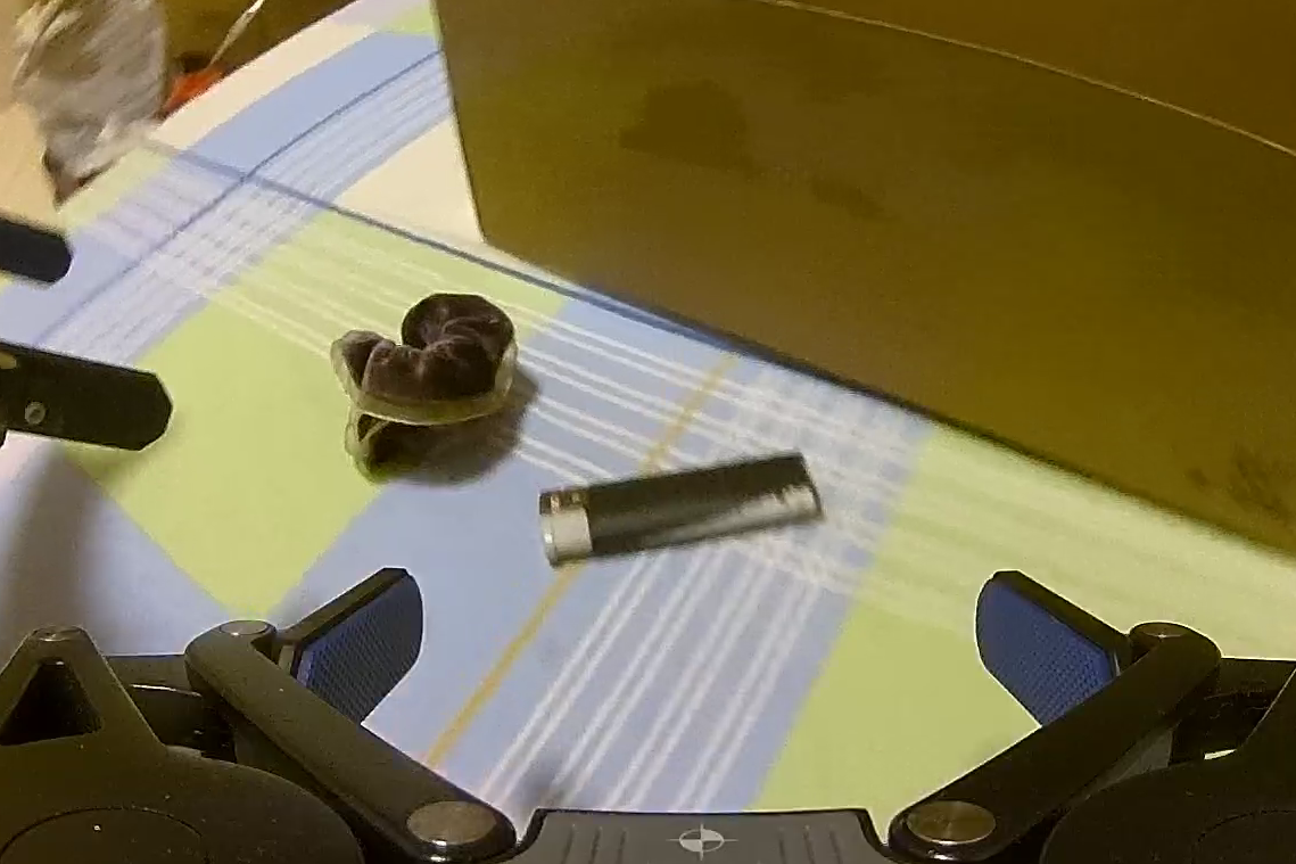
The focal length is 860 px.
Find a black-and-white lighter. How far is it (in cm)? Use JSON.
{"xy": [648, 512], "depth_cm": 24.2}
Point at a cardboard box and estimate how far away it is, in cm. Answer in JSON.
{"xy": [1103, 189], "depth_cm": 19.0}
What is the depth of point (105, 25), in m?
0.892
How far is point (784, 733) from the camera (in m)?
0.201
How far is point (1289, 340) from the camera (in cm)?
18.4
